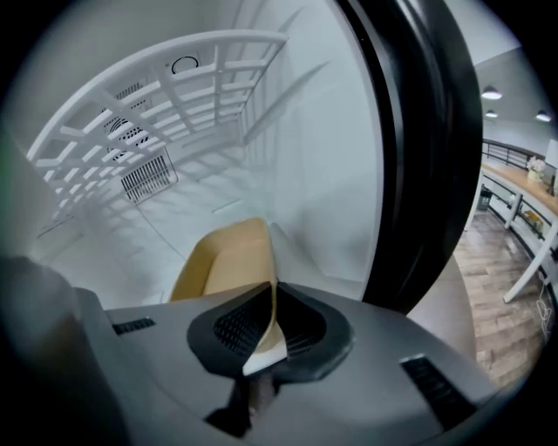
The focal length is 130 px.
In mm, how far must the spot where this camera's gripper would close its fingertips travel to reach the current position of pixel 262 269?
47

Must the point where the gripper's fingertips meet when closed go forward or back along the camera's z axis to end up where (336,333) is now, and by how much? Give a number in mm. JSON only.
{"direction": "back", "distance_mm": 61}

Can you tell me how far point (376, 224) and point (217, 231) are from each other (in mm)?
194

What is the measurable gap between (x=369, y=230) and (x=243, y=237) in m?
0.163

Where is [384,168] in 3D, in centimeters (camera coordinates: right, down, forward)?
(5.4, -2.6, 5.4)

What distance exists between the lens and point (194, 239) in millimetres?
220

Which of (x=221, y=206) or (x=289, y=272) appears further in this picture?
(x=221, y=206)

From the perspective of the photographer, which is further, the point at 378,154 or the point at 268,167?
the point at 268,167

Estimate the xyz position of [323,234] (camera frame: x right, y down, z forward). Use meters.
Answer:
(0.040, 0.013, 0.111)

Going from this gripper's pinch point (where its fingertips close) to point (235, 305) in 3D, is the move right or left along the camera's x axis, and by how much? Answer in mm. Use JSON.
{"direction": "left", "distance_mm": 18}

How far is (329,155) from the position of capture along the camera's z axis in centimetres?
7.0

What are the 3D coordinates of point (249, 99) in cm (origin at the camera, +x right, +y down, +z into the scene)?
(-2.8, -12.4, 10.7)

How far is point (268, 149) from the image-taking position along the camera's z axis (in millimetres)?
128

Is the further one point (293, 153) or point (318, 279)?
point (318, 279)

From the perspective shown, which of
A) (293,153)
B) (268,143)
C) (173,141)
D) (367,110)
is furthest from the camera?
(173,141)

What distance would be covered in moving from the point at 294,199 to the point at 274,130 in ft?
0.221

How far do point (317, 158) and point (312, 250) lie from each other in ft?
0.310

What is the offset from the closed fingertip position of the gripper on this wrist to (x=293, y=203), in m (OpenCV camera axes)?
(0.024, -0.070, 0.027)

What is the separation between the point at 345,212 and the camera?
0.079 meters

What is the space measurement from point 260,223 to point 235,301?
0.393 feet

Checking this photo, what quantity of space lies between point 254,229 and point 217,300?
0.121 metres

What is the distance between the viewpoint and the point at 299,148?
0.287 feet

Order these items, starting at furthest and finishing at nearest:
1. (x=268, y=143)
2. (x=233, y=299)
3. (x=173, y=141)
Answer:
(x=173, y=141)
(x=268, y=143)
(x=233, y=299)

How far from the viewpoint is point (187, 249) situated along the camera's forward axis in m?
0.218

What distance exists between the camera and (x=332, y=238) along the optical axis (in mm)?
102

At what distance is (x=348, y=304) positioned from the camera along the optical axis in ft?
0.218

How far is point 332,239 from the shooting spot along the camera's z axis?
102mm
